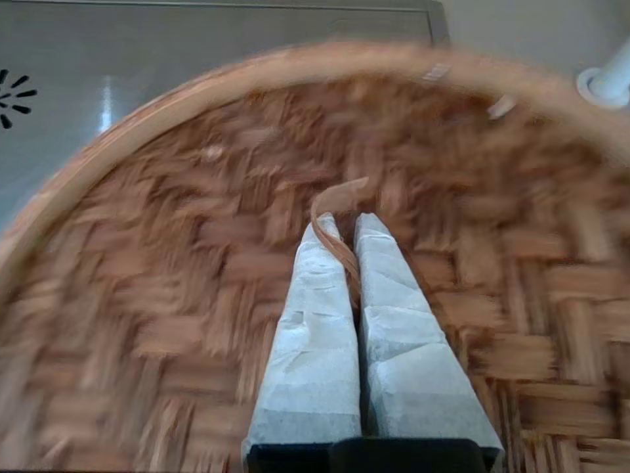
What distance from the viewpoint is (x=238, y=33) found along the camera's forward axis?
0.487 m

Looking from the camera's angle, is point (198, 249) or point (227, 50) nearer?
point (198, 249)

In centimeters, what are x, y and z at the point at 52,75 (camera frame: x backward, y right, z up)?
(-45.6, -28.6, 17.6)

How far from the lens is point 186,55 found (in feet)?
1.548

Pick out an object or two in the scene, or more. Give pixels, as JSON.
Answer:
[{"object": "thin bamboo strip handle", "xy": [339, 196]}]

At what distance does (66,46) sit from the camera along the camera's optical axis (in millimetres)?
473

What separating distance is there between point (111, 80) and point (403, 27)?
340 millimetres

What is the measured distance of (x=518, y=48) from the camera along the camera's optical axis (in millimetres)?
508

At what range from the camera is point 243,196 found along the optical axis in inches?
6.98

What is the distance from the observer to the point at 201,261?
16.7 cm

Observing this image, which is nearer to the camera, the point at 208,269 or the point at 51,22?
the point at 208,269

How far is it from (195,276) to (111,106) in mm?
357

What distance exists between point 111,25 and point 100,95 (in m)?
0.104

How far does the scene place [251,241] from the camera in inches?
6.65

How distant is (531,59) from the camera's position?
500mm

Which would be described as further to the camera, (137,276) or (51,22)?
(51,22)

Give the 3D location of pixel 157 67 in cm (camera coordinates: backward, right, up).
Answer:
(-46.5, -17.4, 18.6)

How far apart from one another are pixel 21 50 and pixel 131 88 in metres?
0.143
